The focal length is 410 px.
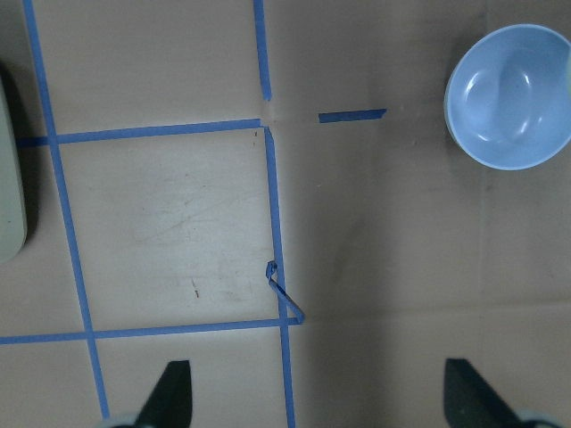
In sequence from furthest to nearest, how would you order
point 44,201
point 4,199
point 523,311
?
point 523,311 → point 44,201 → point 4,199

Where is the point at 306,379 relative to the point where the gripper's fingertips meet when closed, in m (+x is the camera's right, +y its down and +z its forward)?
(0.011, 0.147, 0.357)

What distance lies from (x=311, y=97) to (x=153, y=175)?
194mm

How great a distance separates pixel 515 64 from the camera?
0.425m

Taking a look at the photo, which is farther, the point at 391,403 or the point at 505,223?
the point at 391,403

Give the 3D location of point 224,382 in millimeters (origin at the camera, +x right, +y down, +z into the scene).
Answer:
(-79, 208, 518)

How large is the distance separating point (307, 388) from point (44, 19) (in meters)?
0.513

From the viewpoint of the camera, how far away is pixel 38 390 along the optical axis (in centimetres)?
52.1

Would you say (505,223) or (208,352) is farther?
(208,352)

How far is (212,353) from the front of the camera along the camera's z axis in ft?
1.671

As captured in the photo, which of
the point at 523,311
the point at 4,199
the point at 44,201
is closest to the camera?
the point at 4,199

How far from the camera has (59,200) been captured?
0.467 meters

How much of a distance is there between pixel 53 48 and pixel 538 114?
1.688 feet

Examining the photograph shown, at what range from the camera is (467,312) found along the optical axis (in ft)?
1.634

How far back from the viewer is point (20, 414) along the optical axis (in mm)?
528

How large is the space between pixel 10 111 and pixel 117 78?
0.124m

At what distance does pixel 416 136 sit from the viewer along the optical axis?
454 mm

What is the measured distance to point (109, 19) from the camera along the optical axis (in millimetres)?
426

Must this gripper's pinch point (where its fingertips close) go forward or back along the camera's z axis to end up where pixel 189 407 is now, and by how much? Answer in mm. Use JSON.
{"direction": "back", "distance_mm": 18}

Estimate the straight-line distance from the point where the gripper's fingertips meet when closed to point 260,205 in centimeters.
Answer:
31.9

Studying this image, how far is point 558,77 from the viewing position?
1.359 ft

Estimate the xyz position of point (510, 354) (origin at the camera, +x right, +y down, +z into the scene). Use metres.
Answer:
(0.276, 0.172, 0.510)

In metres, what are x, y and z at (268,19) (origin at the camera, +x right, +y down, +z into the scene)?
(-0.020, -0.203, 0.426)

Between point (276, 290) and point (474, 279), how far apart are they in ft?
0.768

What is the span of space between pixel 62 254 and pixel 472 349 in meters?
0.505

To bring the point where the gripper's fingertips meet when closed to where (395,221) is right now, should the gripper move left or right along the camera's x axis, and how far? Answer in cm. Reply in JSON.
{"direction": "right", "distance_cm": 11.1}
